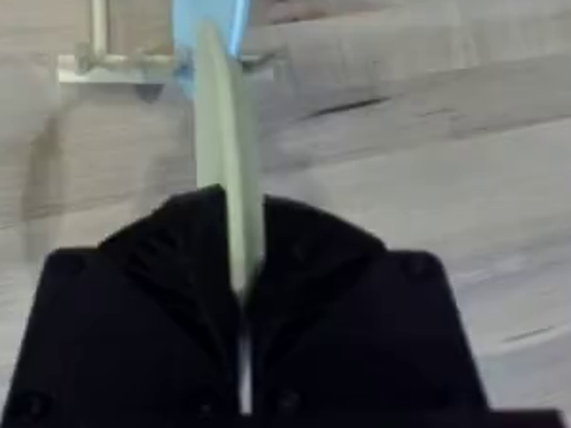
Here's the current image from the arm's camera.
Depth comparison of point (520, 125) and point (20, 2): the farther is point (520, 125).
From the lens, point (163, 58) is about sixteen inches away.
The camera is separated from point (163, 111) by sixteen inches.
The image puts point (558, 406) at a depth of twenty inches.
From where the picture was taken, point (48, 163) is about sixteen inches away.
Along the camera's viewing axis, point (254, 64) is sixteen inches out.
